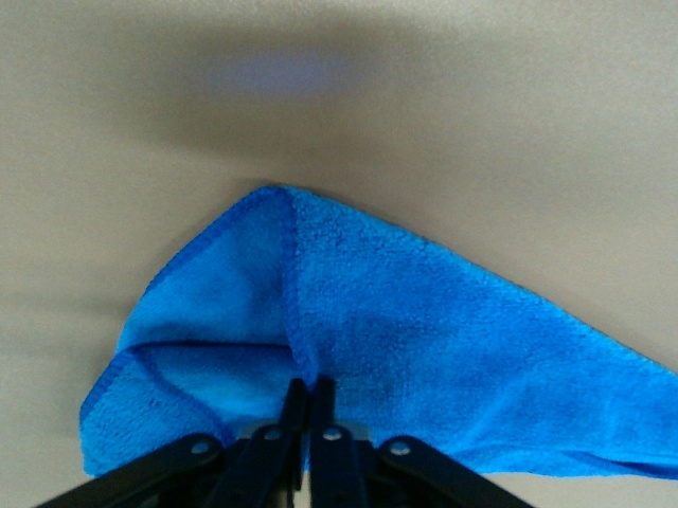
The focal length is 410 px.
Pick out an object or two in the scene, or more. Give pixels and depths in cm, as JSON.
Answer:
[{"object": "towel", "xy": [424, 329], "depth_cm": 15.2}]

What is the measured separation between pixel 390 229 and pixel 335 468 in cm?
7.4

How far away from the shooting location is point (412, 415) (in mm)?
166

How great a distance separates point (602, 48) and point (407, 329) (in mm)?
108

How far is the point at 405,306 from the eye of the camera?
0.147 meters

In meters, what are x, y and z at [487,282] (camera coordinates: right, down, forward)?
(0.053, 0.010, 0.147)

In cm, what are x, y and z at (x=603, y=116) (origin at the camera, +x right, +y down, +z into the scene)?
(8.3, -4.4, 12.9)

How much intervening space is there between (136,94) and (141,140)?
0.044 feet

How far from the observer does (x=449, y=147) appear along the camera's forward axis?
0.434ft

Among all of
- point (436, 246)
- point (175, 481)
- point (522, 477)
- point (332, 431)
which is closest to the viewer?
point (175, 481)

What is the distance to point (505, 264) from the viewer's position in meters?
0.154

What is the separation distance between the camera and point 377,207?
141 mm

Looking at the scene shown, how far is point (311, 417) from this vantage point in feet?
0.430

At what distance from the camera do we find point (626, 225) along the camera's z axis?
0.486 feet

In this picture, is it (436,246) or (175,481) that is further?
(436,246)

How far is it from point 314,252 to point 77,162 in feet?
0.265

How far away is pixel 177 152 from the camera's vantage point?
5.12 inches

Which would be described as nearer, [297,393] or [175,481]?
[175,481]
